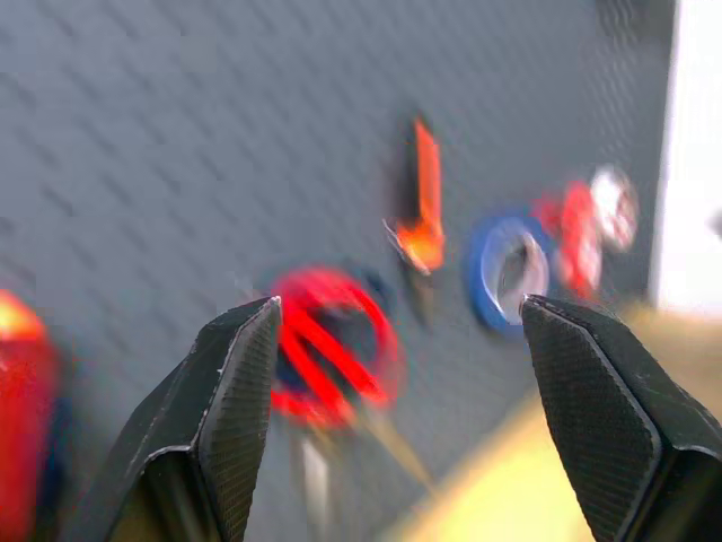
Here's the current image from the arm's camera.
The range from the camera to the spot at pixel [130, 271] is 9.1in.
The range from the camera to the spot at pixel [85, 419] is 9.1in.
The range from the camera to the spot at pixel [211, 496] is 2.5in.
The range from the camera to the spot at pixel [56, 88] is 7.8in.
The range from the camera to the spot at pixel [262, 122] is 10.2in.
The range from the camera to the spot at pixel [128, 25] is 8.2in.
